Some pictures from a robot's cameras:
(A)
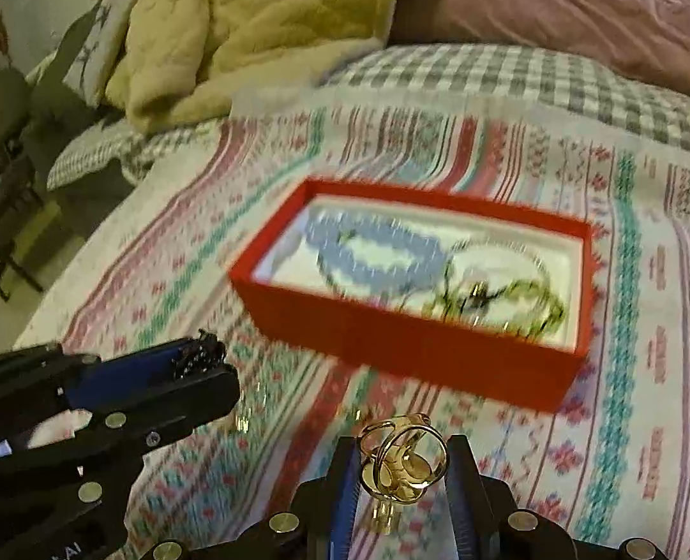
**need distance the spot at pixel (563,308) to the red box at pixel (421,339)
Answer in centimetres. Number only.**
7.4

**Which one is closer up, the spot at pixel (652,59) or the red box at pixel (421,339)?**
red box at pixel (421,339)

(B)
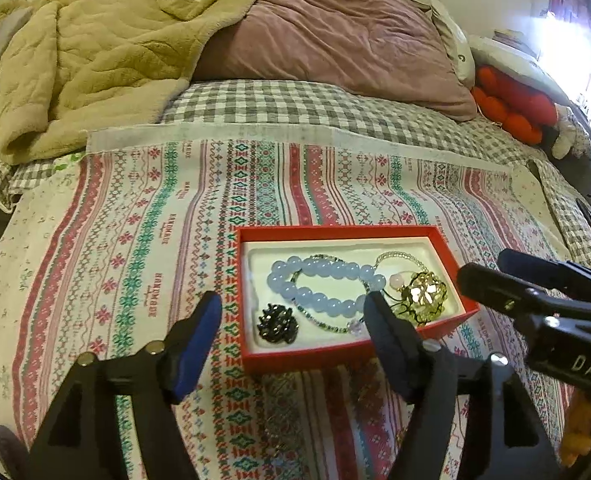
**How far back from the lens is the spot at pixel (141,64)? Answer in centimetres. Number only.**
32.7

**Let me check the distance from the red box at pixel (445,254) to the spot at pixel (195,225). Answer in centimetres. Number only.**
22.7

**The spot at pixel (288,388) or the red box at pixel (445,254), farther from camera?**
red box at pixel (445,254)

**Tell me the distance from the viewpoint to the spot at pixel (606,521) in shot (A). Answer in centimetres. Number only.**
12.5

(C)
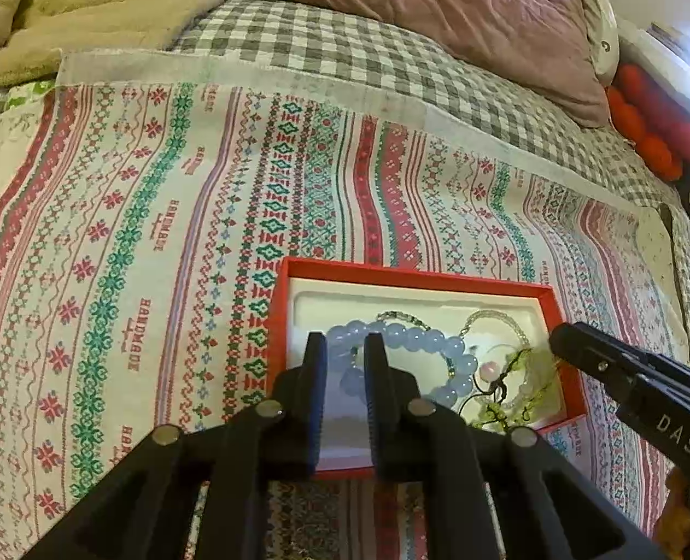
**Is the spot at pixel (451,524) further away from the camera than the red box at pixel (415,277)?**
No

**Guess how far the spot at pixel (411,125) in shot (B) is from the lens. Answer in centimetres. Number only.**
38.8

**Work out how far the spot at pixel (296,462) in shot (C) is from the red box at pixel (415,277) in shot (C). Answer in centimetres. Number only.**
11.4

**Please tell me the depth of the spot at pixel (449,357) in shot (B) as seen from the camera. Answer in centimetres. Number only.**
6.9

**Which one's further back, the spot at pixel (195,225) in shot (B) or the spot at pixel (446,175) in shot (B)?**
spot at pixel (446,175) in shot (B)

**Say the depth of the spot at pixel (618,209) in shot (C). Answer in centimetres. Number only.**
34.8

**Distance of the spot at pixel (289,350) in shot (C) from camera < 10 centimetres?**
No

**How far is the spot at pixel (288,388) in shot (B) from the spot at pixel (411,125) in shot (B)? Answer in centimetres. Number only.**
43.8

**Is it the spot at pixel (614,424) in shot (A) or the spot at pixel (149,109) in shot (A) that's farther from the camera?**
spot at pixel (149,109) in shot (A)

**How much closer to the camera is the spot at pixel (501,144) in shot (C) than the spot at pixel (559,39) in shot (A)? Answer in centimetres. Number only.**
14.0

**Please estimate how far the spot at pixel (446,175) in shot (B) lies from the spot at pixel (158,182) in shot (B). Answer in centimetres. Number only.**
41.5

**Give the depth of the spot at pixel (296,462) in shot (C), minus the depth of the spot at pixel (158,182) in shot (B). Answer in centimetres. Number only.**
-20.9

